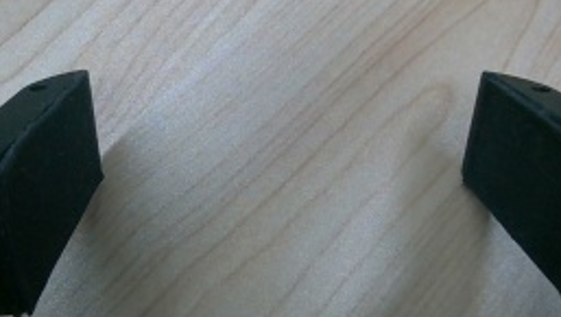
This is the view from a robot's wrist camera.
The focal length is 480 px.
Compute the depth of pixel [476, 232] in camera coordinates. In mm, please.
105 millimetres
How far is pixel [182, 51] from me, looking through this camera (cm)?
11.3 centimetres
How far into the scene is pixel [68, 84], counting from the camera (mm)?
81 millimetres
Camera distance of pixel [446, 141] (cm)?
11.1 centimetres
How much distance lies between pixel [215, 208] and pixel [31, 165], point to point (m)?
0.042 metres
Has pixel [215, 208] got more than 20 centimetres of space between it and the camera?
nope
